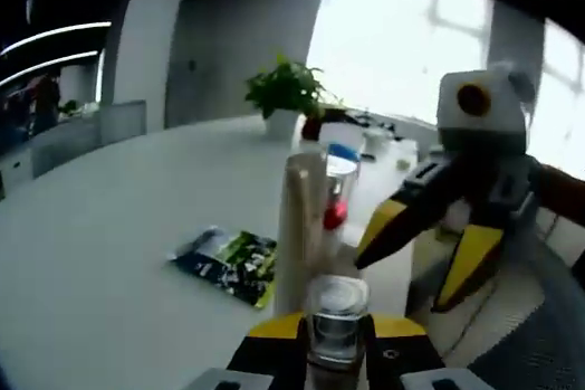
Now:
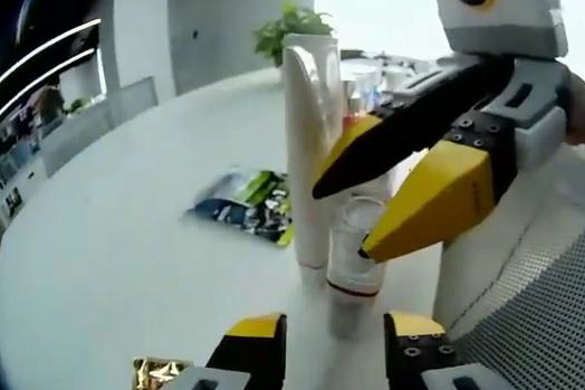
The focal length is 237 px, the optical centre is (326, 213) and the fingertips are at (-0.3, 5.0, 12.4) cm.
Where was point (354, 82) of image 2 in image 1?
[337, 178]
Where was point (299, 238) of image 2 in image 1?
[278, 305]
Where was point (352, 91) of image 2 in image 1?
[335, 185]
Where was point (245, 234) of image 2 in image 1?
[225, 293]
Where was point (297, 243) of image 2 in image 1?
[276, 309]
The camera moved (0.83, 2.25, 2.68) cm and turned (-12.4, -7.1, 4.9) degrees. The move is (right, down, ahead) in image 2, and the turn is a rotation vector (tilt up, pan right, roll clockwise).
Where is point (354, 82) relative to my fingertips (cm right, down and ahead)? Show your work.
Same point in image 1: (337, 178)
Lens distortion: too large to triangulate
Depth ≈ 13.9 cm
Right of the camera ≈ 1.8 cm
Down from the camera ≈ -8.7 cm
From the fingertips = (right, down, depth) − fingertips = (1.8, -8.7, 13.9) − (-0.3, 5.0, 12.4) = (2.1, -13.7, 1.5) cm
Would closing now pinch that exact spot? no
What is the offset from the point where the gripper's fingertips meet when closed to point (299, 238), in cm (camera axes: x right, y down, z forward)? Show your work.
Same point in image 1: (278, 305)
Lens distortion: too large to triangulate
Depth ≈ 16.4 cm
Right of the camera = (x − centre x) × depth ÷ focal length = (299 − 326) × 16.4 ÷ 237 = -1.9 cm
Down from the camera = (y − centre y) × depth ÷ focal length = (238 − 213) × 16.4 ÷ 237 = 1.7 cm
From the fingertips = (right, down, depth) − fingertips = (-1.9, 1.7, 16.4) − (-0.3, 5.0, 12.4) = (-1.6, -3.3, 4.0) cm
Would closing now pinch that exact spot? no
